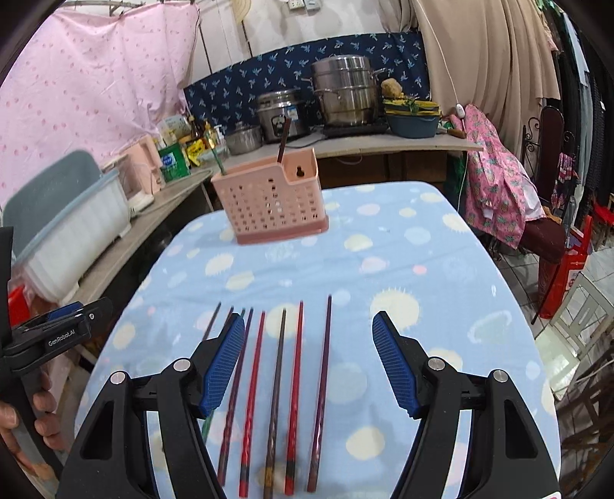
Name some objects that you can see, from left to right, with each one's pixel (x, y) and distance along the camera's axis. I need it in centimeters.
- red chopstick: [226, 437], 18.7 cm
- small metal pot: [245, 138], 100.5 cm
- pink plastic basket: [266, 199], 40.5 cm
- small metal pot: [273, 108], 94.0 cm
- red chopstick: [291, 461], 16.1 cm
- blue plastic basin: [415, 127], 74.7 cm
- pink floral jacket: [495, 204], 74.5 cm

